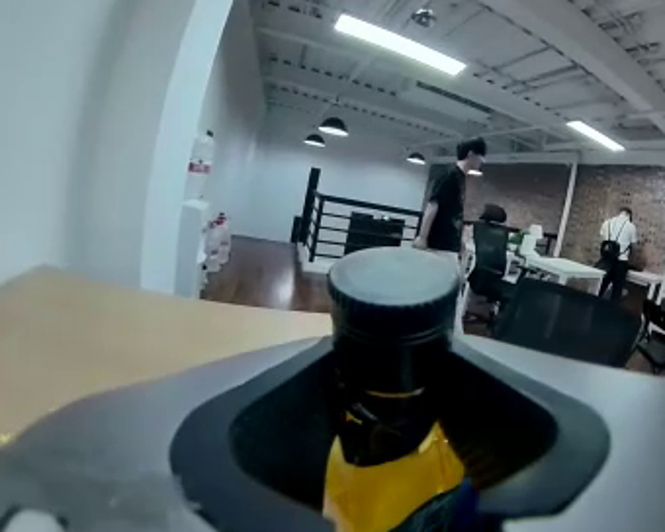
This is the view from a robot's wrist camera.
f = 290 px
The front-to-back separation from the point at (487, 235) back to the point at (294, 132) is 1.82 m.
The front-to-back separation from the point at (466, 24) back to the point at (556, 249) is 2.28 m.
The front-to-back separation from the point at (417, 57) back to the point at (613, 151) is 1.23 m.
